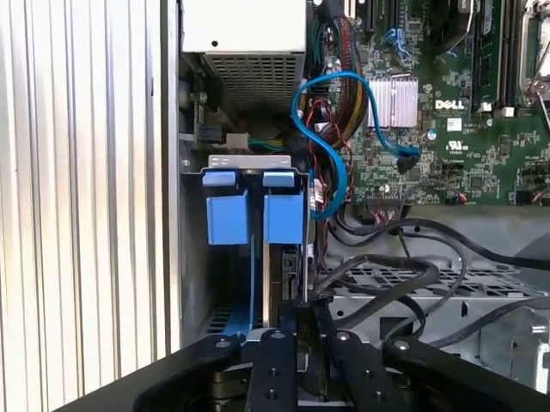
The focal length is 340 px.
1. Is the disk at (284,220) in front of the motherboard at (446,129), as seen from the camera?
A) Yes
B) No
A
